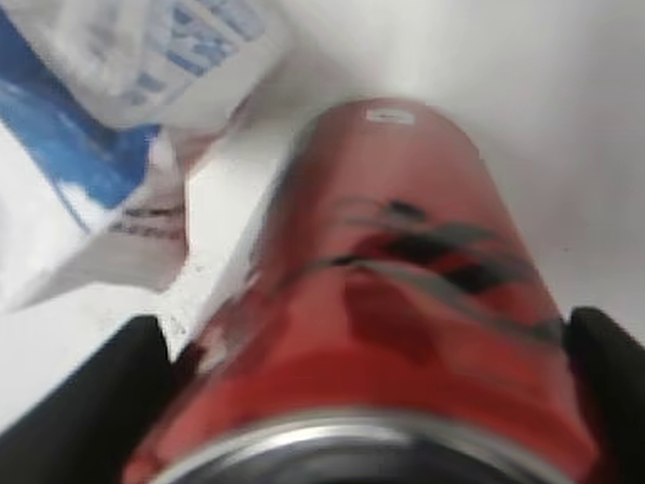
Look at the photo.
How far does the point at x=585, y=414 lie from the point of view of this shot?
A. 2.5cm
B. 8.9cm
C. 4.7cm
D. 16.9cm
B. 8.9cm
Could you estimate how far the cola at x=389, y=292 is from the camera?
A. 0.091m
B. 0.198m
A. 0.091m
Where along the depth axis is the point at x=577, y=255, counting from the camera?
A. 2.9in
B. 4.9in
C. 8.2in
C. 8.2in
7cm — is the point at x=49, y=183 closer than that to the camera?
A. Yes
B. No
B. No
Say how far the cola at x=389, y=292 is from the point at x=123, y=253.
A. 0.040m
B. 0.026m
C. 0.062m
A. 0.040m
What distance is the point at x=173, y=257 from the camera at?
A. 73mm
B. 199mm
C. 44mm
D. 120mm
D. 120mm
